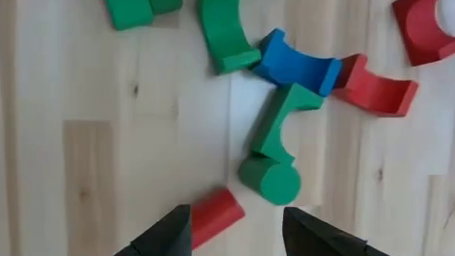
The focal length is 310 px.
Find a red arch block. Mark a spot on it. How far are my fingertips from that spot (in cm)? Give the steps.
Where the fingertips would meet: at (244, 217), depth ≈ 10.9 cm
Red arch block: at (381, 95), depth ≈ 26.7 cm
Ahead = object depth - fingertip depth = 26.7 - 10.9 = 15.8 cm
Right of the fingertips ≈ 13.3 cm
Down from the fingertips ≈ -7.8 cm
Total distance = √(ahead² + right² + down²) = √(15.8² + 13.3² + (-7.8)²) = 22.1 cm
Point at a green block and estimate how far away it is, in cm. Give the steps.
Position in the image: (235, 55)
Edges: (203, 35), (240, 23)
Size in the image = √((240 - 203)² + (35 - 23)²) = 39 px
Physical size ≈ 3.0 cm
Depth = focal length · physical size / size in the image = 310 · 3.0 / 39 = 23.8 cm
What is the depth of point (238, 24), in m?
0.240
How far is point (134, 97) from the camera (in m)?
0.247
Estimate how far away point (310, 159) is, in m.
0.278
